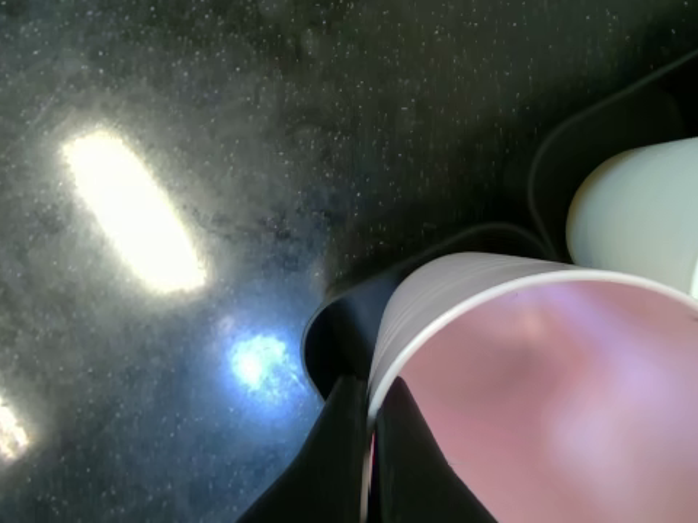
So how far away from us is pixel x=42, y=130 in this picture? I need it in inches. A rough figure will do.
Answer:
About 7 in.
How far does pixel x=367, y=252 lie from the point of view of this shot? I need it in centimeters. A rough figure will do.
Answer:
That's 20 cm.
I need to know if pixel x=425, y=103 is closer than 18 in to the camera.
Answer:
yes
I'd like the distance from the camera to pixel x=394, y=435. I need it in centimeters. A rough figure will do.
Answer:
It's 8 cm away.
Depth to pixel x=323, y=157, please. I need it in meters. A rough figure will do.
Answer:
It's about 0.19 m away.
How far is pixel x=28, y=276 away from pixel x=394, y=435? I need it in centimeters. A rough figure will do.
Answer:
Just about 18 cm.
